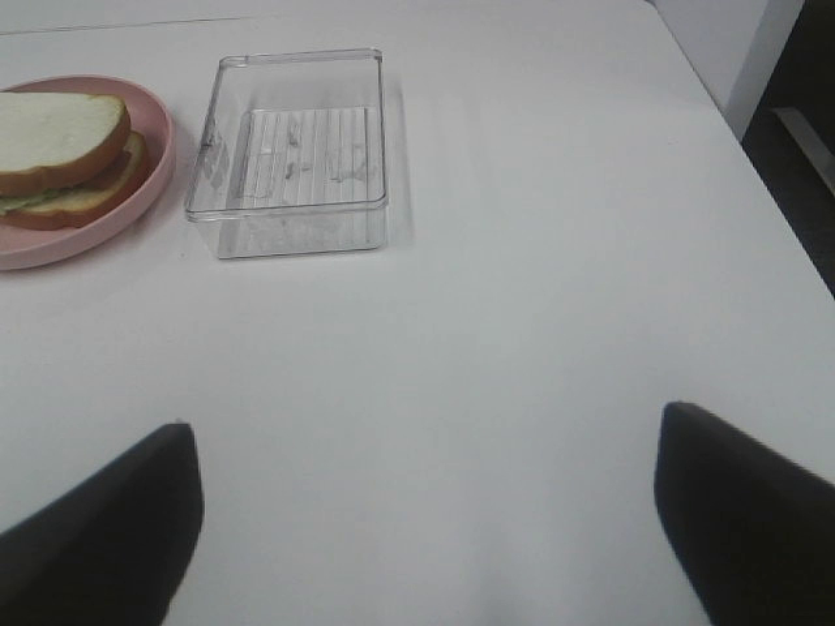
Where is the pink round plate at <24, 248> left-right relative to the gripper fingers, and how far (centimeters)? A rough figure will do. left 25 cm
Question for the scene: gripper goes 69 cm ahead in its facing direction — is the pink round plate at <24, 248> still beyond it? True or false? false
